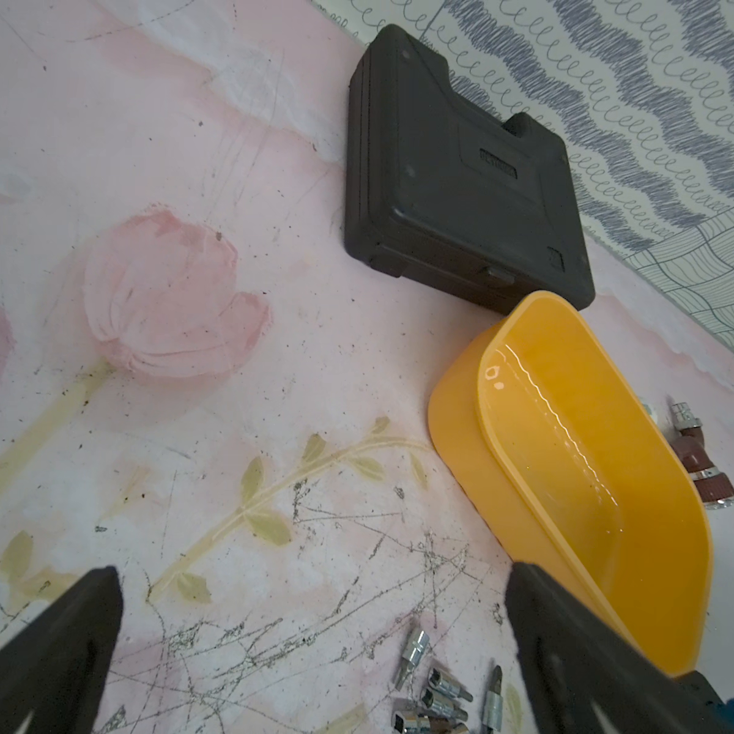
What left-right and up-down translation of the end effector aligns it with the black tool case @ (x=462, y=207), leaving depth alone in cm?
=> right by 11.1, then up by 4.3
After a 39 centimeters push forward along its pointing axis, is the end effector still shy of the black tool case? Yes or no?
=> No.
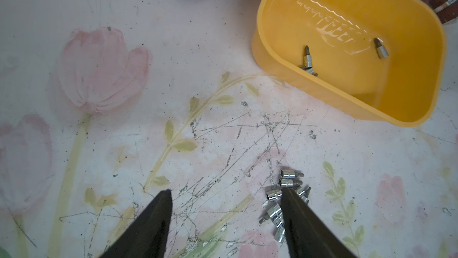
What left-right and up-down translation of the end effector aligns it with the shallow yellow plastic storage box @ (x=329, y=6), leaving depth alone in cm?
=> right by 16.4, then up by 9.6
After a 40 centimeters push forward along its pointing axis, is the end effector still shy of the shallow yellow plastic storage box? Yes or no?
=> No.
